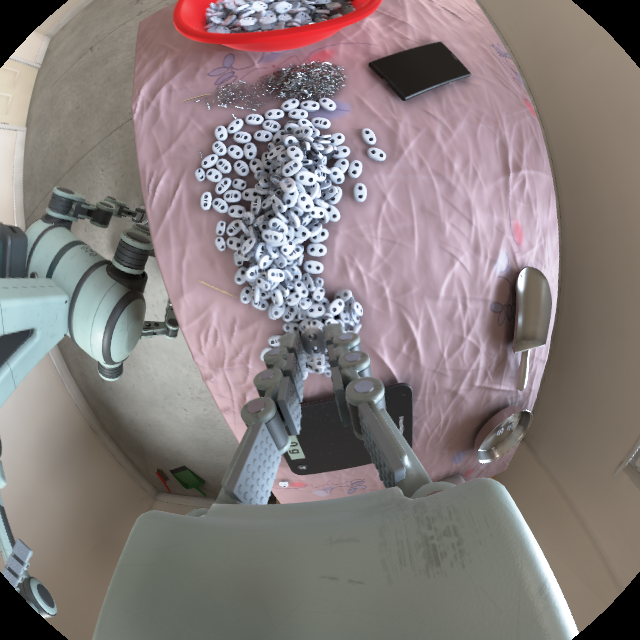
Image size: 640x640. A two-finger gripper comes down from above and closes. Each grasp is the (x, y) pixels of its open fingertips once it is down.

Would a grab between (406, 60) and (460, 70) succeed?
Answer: No

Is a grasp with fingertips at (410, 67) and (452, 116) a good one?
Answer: No

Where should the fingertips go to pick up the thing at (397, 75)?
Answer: [[402, 47], [444, 92]]

